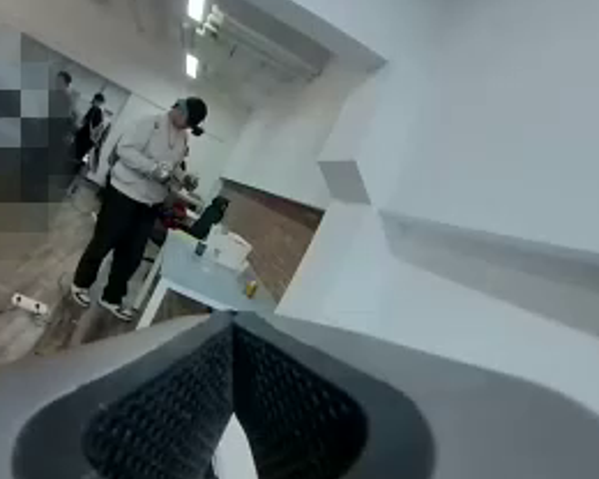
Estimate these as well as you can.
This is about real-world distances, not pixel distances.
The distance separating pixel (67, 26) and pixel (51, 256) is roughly 435 centimeters.
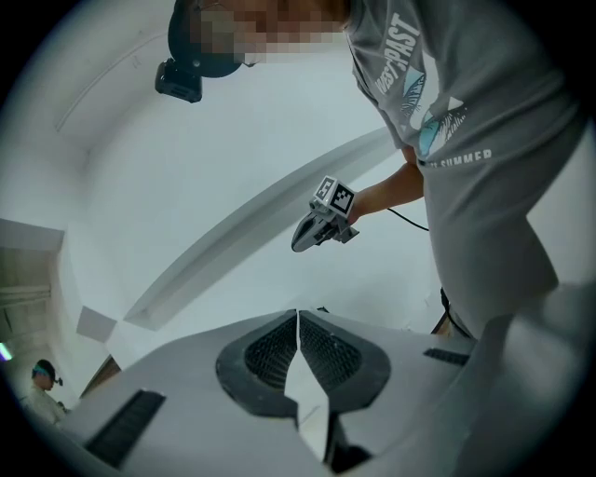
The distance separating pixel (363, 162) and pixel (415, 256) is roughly 64 centimeters.
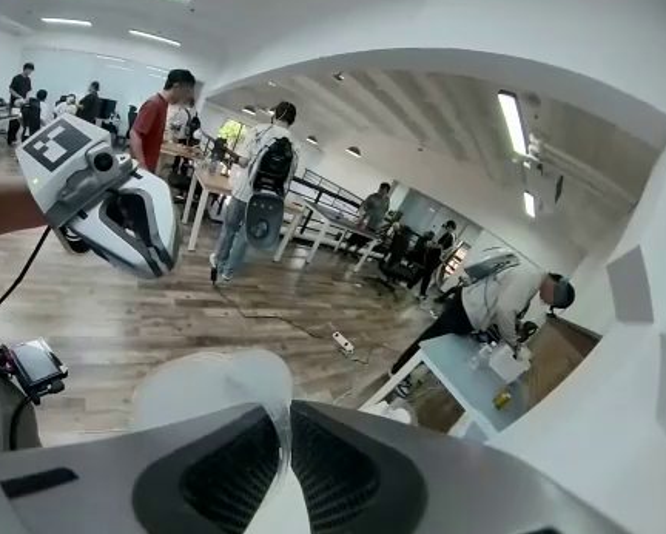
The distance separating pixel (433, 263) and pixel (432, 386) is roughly 239 centimeters.
